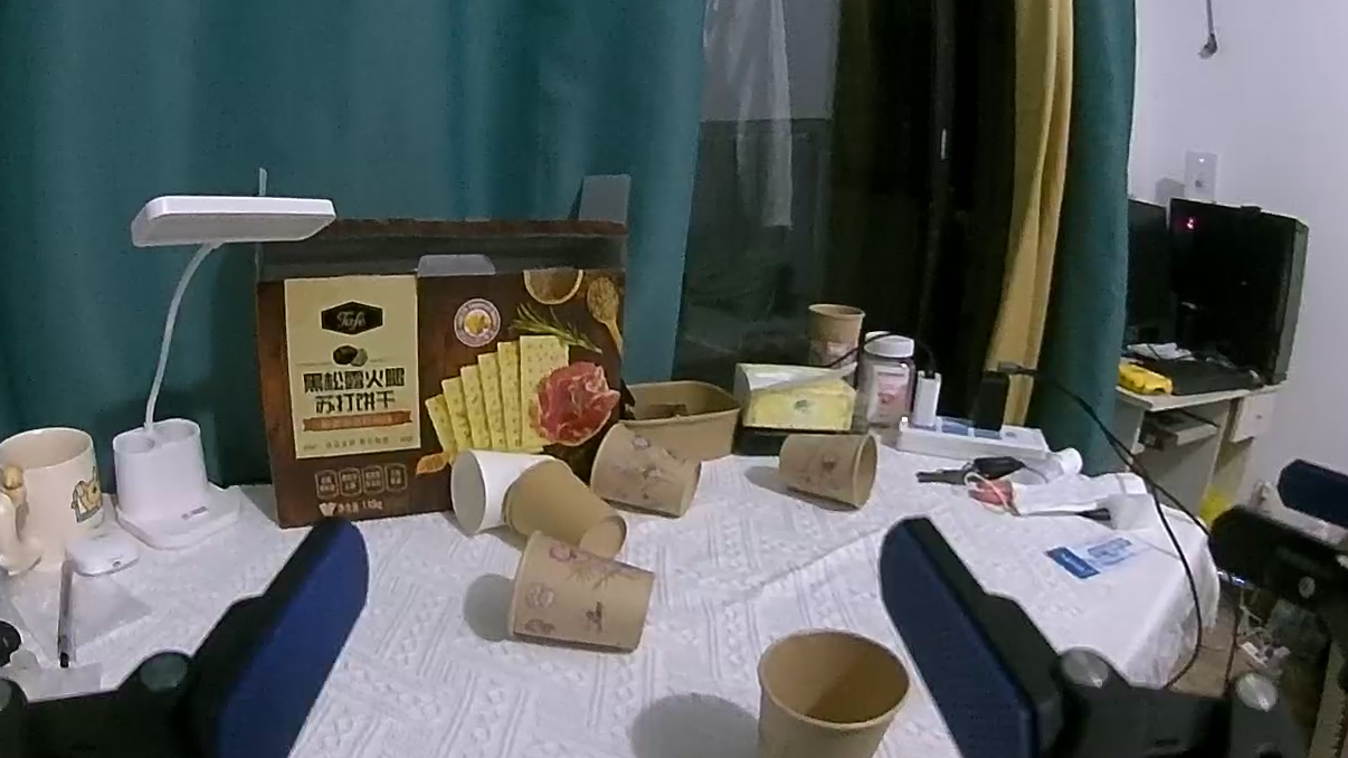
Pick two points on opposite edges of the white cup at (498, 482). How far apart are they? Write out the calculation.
Real size ≈ 6.3 cm
Edges: (496, 527), (500, 451)
Size in the image = √((500 − 496)² + (527 − 451)²) = 76 px
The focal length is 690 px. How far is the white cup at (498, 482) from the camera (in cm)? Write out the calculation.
Distance = focal length × real size ÷ size in the image = 690 × 6.3 ÷ 76 = 57.2 cm
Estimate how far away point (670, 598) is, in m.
0.48
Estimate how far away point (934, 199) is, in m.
1.24
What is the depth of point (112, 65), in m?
0.44
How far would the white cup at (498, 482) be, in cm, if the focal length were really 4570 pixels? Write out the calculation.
Distance = focal length × real size ÷ size in the image = 4570 × 6.3 ÷ 76 = 378.8 cm
